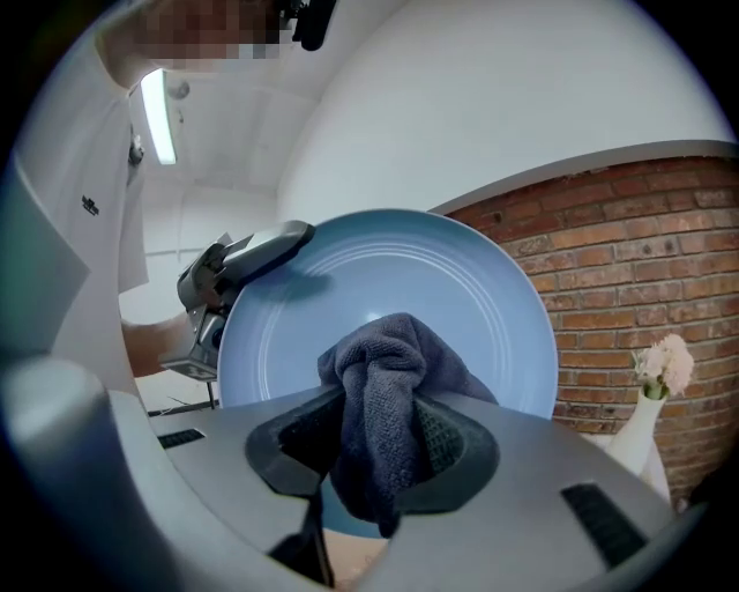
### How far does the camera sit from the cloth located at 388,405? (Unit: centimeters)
7.8 cm

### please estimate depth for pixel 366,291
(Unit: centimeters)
17.2 cm

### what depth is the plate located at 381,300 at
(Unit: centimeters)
17.2 cm

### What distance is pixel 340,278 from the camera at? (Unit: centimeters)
17.2 cm

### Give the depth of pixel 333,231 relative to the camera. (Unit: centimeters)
16.4 cm

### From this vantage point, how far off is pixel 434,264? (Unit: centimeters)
16.4 cm

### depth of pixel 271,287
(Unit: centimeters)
15.4 cm

